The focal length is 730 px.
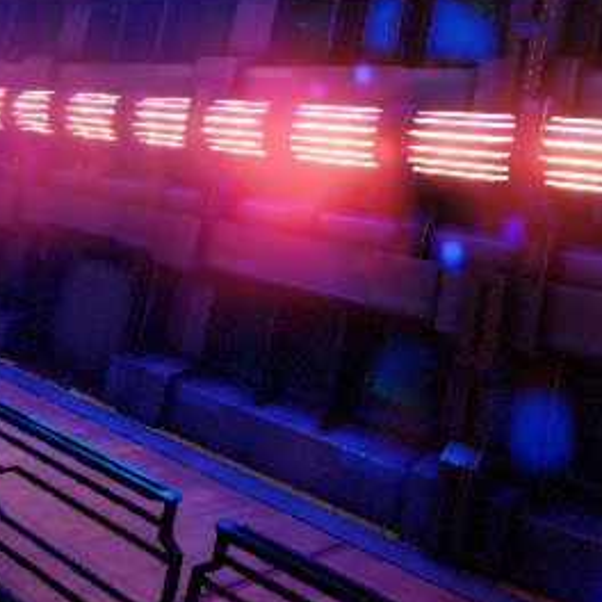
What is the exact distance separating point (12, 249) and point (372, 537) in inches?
384

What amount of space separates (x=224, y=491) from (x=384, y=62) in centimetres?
577

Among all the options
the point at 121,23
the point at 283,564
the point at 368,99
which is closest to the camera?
the point at 283,564

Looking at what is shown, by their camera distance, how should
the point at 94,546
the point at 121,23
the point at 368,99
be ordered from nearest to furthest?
the point at 94,546 < the point at 368,99 < the point at 121,23

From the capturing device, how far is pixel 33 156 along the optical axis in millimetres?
14140

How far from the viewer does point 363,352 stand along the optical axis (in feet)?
32.2

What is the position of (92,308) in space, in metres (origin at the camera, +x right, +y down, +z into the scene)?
(-3.51, -0.02, 13.52)

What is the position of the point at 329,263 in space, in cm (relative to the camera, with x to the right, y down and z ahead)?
(40, -54, 949)

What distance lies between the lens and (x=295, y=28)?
436 inches

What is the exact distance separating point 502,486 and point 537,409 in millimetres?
869

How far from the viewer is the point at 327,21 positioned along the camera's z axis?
1067cm

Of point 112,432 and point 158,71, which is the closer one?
point 112,432

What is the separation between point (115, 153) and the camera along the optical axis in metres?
13.0

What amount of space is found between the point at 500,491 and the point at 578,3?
552 cm

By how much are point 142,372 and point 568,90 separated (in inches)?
287

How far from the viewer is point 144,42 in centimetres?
1337

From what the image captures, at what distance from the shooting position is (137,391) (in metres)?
11.5

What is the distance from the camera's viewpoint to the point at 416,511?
8.39 meters

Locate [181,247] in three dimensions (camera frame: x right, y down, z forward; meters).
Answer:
(-1.70, -0.88, 11.11)

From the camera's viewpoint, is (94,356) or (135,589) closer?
(135,589)

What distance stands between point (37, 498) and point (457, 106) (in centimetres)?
608

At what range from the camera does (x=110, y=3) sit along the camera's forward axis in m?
14.0

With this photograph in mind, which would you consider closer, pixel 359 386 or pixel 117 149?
pixel 359 386
